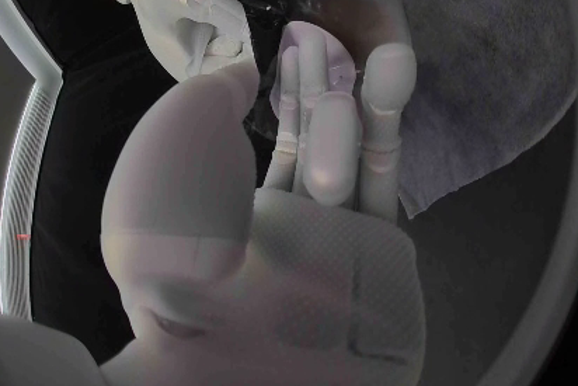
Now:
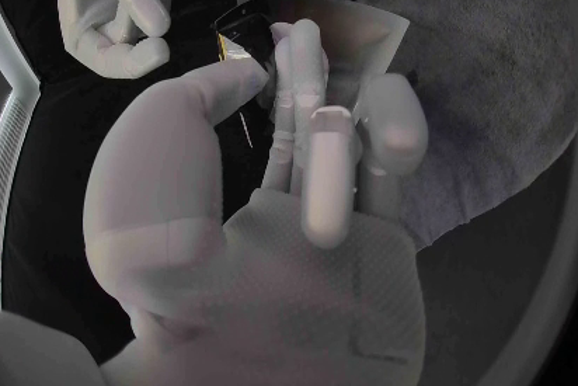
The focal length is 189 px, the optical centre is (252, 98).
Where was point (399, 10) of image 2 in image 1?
out of view
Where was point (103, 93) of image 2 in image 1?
[125, 75]
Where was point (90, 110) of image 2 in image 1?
[113, 92]
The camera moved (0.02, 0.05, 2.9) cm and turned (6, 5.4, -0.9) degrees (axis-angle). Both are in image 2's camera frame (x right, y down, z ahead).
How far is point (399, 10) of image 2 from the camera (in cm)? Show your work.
Match in image 1: out of view, so can't triangulate
Depth ≈ 11.2 cm
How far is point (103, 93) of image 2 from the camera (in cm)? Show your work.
Match in image 1: (125, 75)
Lens distortion: too large to triangulate
Depth ≈ 89.7 cm
